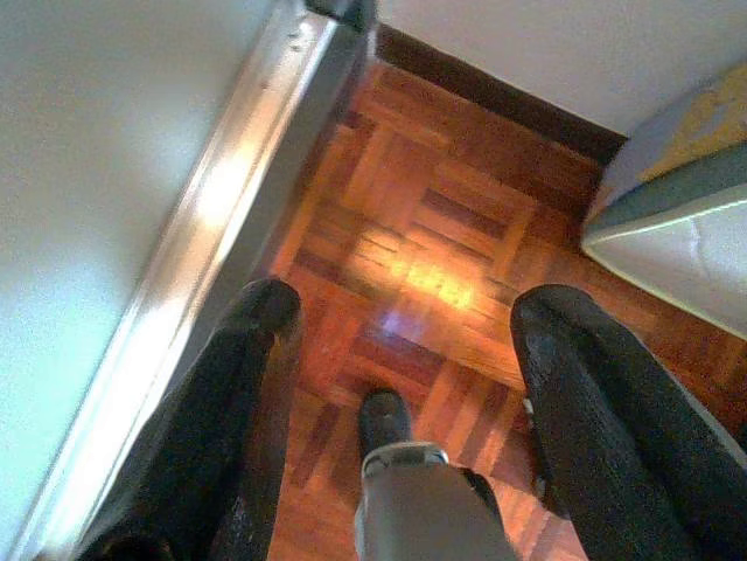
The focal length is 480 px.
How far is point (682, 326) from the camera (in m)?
0.674
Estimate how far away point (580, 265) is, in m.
0.674
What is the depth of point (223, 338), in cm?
7.4
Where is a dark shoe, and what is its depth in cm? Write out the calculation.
Location: (385, 423)
Endpoints: (359, 425), (410, 420)
Span in the image = sqrt((410 - 359)^2 + (425 - 420)^2) = 51 px
True span: about 6.8 cm
Distance from the camera = focal length * true span / span in the image = 480 * 6.8 / 51 = 64.0 cm
